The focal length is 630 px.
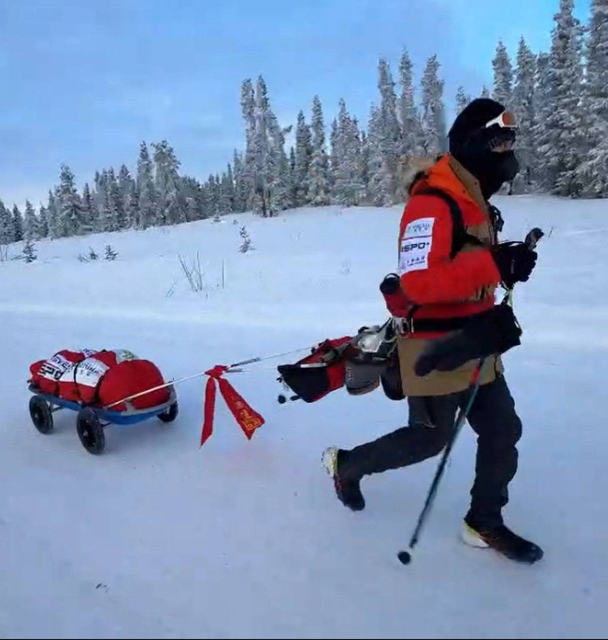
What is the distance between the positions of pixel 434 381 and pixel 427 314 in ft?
1.07

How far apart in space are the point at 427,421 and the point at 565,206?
2444 cm

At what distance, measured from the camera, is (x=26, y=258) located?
68.9 ft

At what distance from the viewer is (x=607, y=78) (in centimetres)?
3222

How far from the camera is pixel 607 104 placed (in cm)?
3238

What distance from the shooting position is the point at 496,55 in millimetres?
48375

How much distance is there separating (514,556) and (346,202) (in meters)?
53.6

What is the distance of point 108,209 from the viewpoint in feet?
254

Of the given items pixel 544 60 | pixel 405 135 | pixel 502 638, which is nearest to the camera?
pixel 502 638

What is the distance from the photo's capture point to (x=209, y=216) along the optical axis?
78.1 meters

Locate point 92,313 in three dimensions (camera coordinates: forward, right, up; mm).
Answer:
(10492, -3526, 107)

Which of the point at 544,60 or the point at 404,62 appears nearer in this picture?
the point at 544,60

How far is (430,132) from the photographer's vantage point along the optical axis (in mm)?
52281

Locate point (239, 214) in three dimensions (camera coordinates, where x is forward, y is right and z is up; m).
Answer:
(55.91, -5.71, 9.39)

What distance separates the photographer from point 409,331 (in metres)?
3.05

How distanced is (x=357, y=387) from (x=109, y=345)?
5.86m

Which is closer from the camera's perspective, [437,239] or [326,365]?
[437,239]

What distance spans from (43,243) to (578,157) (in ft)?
99.6

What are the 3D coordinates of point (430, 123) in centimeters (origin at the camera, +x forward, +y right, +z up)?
(5481, 1098, 1710)

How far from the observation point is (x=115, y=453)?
4641 mm

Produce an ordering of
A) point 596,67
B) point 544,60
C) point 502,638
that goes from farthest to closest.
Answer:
point 544,60, point 596,67, point 502,638

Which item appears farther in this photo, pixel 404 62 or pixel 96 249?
pixel 404 62

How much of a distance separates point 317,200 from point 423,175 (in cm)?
5617
